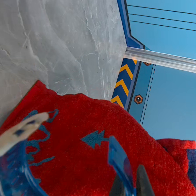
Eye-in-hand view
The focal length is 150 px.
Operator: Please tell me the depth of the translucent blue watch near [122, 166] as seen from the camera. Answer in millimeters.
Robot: 90 millimeters
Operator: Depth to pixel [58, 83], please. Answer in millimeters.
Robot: 307 millimeters
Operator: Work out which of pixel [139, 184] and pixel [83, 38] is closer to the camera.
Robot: pixel [139, 184]
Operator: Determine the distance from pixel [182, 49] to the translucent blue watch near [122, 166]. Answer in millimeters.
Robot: 671 millimeters
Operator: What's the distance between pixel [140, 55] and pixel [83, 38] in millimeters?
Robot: 471 millimeters
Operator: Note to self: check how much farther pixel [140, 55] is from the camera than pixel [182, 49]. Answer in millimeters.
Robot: 140 millimeters
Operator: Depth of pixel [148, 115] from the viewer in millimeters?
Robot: 664 millimeters
